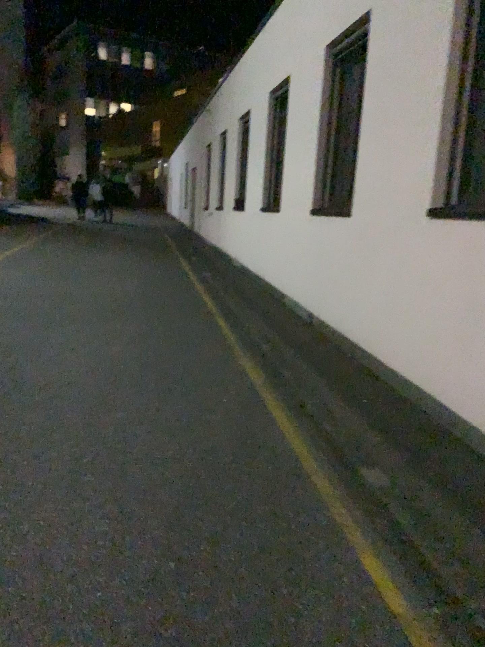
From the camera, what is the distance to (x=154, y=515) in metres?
2.30

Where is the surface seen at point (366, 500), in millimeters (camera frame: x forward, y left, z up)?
(2572, -596, -879)

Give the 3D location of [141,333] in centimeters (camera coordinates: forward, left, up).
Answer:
(496, 92, -16)

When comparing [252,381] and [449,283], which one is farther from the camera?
[252,381]

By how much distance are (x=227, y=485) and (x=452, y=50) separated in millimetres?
3008

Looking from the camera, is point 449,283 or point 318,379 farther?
point 318,379

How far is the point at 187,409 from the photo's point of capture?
3453 millimetres

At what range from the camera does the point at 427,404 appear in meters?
3.62

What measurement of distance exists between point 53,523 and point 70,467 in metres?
0.45

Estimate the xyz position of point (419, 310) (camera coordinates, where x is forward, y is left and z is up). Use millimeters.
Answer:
(3734, -1234, 38)

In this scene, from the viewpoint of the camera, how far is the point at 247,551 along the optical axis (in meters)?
2.13

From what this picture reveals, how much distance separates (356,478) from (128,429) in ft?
4.21

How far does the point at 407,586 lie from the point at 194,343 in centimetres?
310

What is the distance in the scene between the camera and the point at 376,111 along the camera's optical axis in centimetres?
454

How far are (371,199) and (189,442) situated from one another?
267 centimetres

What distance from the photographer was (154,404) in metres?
3.47

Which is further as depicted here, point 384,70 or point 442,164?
point 384,70

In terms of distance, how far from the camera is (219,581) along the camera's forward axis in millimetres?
1949

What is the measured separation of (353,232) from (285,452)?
2.56 m

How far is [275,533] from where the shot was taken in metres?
2.27

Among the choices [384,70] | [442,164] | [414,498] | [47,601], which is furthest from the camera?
[384,70]

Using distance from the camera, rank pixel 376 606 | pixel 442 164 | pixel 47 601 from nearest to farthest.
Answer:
pixel 47 601 → pixel 376 606 → pixel 442 164

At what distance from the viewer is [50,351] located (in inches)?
167
